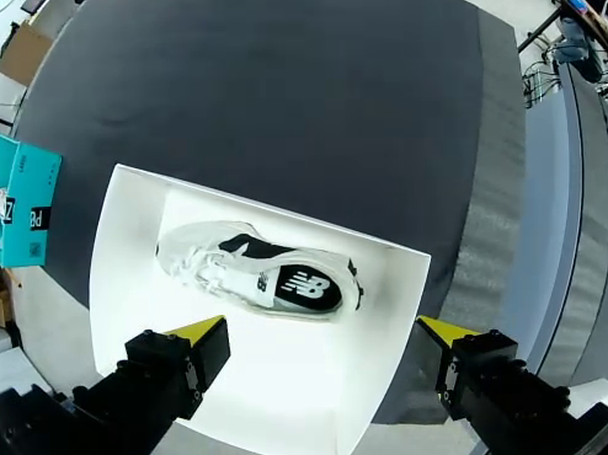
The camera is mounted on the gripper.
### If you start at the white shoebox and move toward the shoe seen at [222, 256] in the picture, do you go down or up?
up

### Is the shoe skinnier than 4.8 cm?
No.

